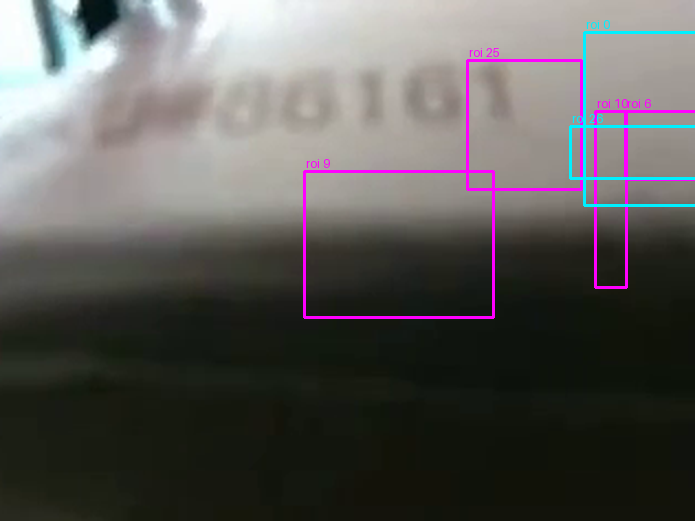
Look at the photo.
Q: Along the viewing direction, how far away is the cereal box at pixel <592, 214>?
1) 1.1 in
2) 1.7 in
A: 2)
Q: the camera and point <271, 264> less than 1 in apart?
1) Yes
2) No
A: 2)
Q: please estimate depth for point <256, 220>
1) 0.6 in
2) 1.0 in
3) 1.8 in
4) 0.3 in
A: 3)
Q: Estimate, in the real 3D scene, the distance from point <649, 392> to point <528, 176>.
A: 0.7 in
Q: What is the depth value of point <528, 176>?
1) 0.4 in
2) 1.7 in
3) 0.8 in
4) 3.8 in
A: 2)
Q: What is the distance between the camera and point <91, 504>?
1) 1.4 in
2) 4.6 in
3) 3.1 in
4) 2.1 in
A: 4)
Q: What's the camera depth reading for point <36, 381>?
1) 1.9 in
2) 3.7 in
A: 1)
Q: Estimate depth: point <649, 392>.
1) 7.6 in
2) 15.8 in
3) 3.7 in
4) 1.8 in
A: 4)
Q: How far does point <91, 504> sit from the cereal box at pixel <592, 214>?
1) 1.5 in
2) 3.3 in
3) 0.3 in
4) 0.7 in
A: 1)
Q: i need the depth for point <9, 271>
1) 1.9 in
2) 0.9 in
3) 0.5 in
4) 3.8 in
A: 1)
